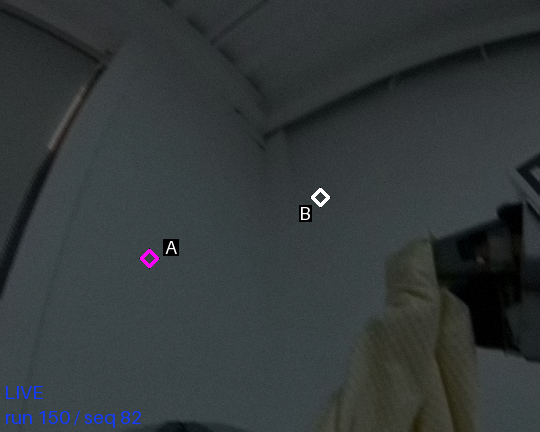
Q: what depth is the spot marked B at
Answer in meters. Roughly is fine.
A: Roughly 1.43 m.
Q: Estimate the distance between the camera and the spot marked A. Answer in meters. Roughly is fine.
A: Looks like 0.70 m.
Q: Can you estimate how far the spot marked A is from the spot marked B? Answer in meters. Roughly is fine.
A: My estimate is 0.97 m.
